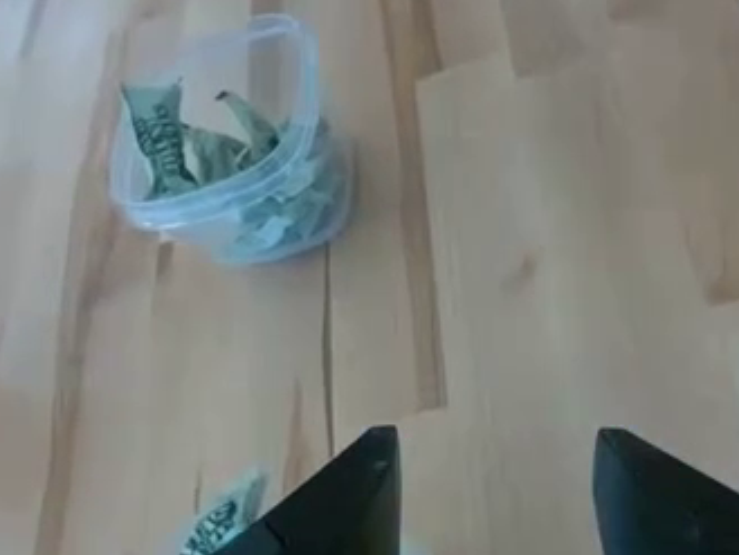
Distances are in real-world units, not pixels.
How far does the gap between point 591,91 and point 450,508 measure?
0.168m

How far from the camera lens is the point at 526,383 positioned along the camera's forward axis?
23.3cm

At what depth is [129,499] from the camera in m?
0.280

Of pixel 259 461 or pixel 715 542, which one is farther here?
pixel 259 461

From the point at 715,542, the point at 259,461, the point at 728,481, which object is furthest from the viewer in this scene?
the point at 259,461

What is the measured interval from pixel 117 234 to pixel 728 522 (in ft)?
1.095

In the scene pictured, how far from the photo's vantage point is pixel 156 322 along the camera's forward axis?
32.1 centimetres

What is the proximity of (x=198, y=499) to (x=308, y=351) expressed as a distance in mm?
67

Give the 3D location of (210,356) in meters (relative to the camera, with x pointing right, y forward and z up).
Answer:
(-0.064, 0.298, -0.032)

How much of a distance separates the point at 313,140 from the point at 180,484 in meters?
0.135

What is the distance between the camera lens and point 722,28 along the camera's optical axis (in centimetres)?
27.0

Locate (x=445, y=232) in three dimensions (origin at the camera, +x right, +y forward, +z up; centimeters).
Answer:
(3.0, 27.8, 1.7)

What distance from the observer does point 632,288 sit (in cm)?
23.3

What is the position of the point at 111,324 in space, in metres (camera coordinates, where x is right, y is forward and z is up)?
(-0.114, 0.333, -0.022)

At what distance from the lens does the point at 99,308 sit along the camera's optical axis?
0.341 meters

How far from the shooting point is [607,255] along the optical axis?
0.244m

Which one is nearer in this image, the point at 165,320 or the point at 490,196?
the point at 490,196

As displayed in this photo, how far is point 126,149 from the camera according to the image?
0.945ft

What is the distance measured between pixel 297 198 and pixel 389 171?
0.163 feet

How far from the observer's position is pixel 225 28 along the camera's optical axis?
409mm

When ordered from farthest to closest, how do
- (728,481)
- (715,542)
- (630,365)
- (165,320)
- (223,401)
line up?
(165,320)
(223,401)
(630,365)
(728,481)
(715,542)

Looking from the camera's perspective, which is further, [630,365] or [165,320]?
[165,320]

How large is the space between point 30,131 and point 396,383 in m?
0.300
